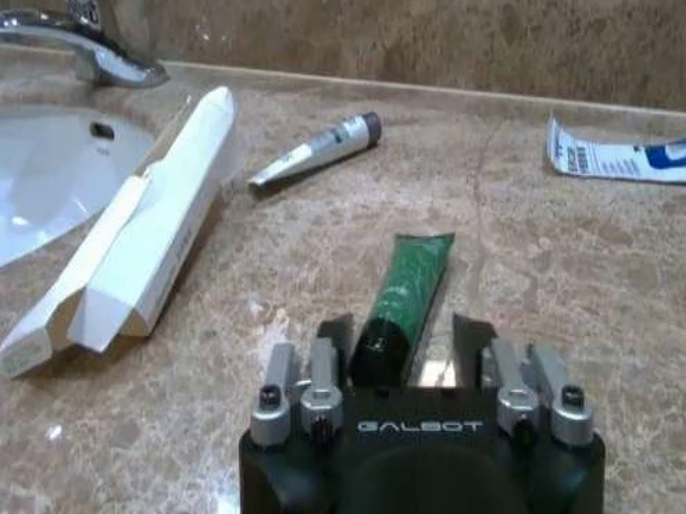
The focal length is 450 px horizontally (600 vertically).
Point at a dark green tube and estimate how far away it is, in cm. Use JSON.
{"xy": [408, 284], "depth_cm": 23.1}
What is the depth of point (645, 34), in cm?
40.7
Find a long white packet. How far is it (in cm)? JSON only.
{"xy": [140, 231], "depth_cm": 24.3}
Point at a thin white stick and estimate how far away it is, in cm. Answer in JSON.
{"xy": [315, 152], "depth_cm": 36.4}
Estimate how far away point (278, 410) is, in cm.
12.5
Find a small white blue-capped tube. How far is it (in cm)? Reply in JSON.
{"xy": [647, 154], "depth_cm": 35.4}
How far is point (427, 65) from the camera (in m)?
0.496
